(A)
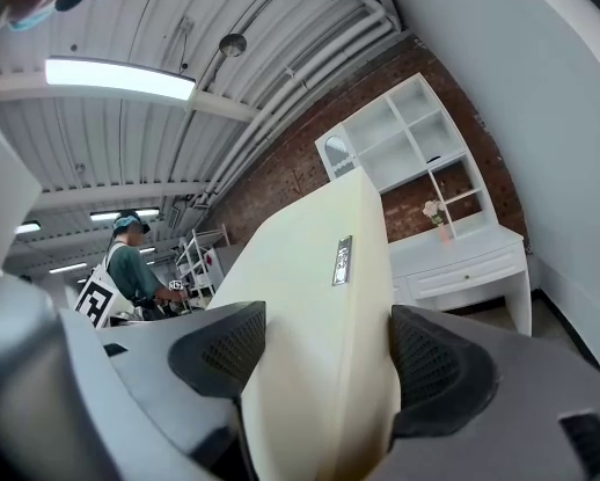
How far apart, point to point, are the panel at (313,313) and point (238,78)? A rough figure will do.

2.3 m

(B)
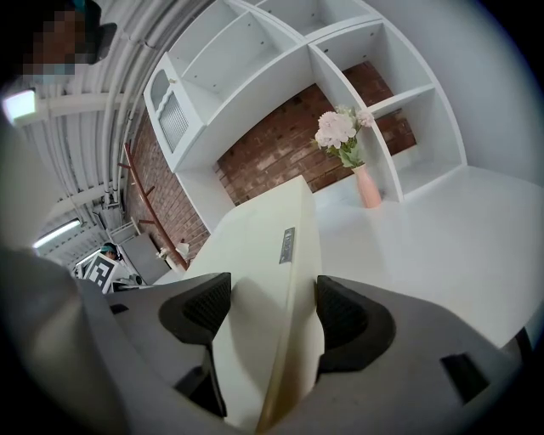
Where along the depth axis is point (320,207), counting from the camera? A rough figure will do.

0.6 m

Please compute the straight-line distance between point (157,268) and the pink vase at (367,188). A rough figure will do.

2.7 m

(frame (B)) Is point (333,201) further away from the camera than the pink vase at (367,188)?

yes

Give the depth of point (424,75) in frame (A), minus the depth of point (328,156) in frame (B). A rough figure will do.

0.3 m

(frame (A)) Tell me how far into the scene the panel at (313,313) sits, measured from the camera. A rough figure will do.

0.1 m

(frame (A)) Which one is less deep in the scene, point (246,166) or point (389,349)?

point (389,349)

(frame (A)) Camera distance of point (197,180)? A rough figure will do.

3.1 m

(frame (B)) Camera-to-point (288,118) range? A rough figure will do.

0.5 m

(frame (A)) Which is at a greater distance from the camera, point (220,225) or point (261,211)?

point (220,225)

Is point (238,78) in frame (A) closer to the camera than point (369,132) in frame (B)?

no

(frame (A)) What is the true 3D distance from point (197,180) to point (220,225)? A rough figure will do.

1.0 m

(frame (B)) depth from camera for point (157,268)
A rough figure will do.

1.6 m

